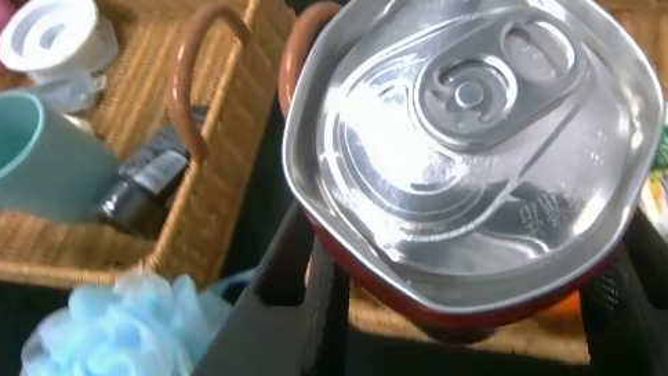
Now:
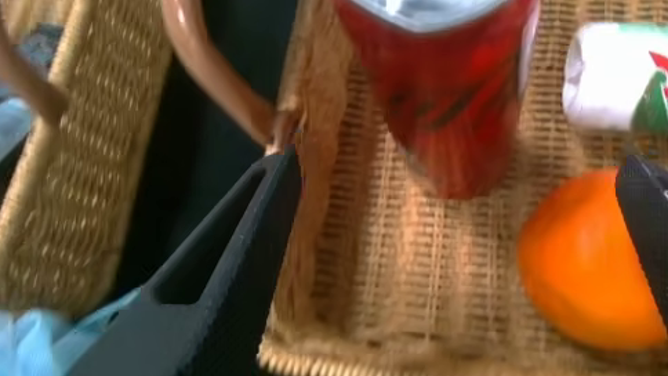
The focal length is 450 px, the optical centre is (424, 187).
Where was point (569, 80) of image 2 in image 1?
hidden
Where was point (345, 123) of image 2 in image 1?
hidden
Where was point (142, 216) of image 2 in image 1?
[242, 231]
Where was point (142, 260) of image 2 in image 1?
[240, 261]
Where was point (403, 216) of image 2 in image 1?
hidden
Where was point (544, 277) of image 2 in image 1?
hidden
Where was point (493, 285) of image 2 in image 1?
hidden
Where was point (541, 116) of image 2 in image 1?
hidden
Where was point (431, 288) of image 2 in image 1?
hidden
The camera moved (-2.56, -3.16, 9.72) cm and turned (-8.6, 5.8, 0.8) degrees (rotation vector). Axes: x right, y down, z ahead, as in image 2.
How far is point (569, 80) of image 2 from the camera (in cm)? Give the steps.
In image 1: hidden, so can't triangulate
Estimated depth ≈ 21.9 cm
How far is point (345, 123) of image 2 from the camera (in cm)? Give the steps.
In image 1: hidden, so can't triangulate
Estimated depth ≈ 25.1 cm
